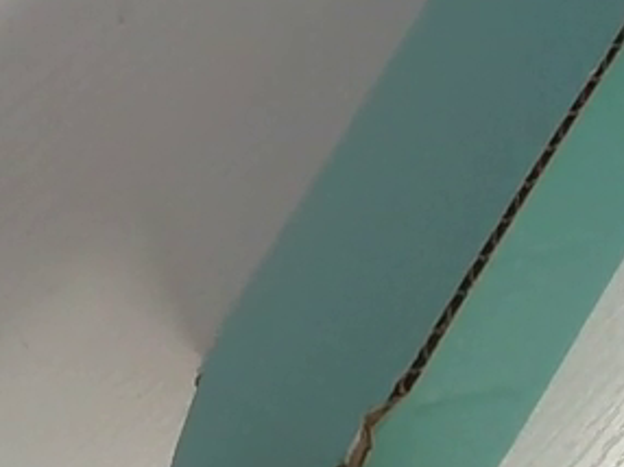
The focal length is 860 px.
Point x=561, y=409 lies at roughly 22.3 cm from the camera.
Point x=282, y=84 sits 22.8 cm from the camera.
Point x=136, y=463 has a depth from the camera of 21.3 cm.
Along the camera's viewing axis, point x=609, y=459 is 22.2 cm out.
Measured from the camera, point x=145, y=446 is 21.4 cm away.
From where the picture was taken, point x=3, y=420 is about 21.0 cm away.
